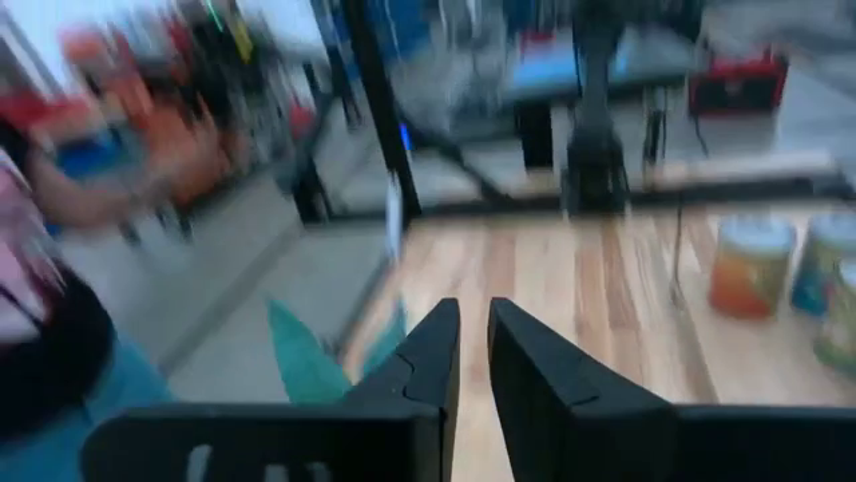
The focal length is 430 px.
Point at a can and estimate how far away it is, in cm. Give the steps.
Location: (756, 236)
Endpoints: (743, 317), (760, 215)
Span in the image = sqrt((760 - 743)**2 + (317 - 215)**2) = 103 px
Physical span ~ 11.4 cm
Depth = focal length * physical span / span in the image = 430 * 11.4 / 103 = 47.6 cm
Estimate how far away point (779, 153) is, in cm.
86.2
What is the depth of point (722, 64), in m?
2.94
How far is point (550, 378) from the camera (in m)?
0.07
